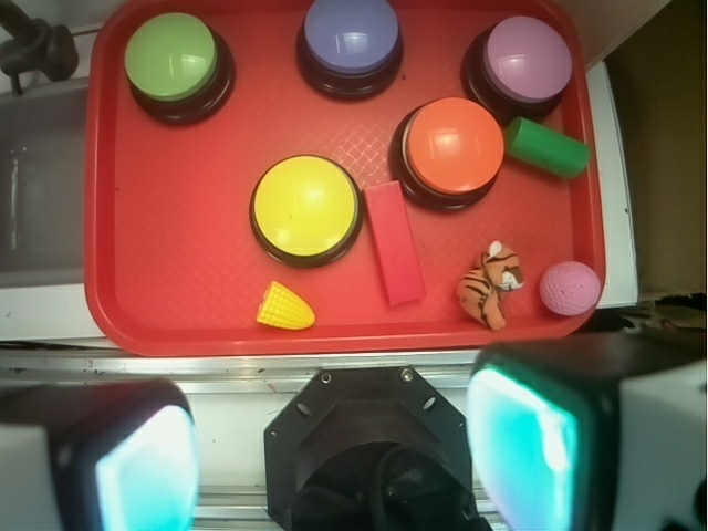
- depth reading for the surface at [437, 34]: 30 centimetres.
- distance from camera to the surface at [636, 127]: 29 centimetres.
- Distance (the tiger toy located at [489, 285], the surface at [259, 200]): 17 centimetres.
- depth to the tiger toy located at [489, 285]: 25 centimetres.
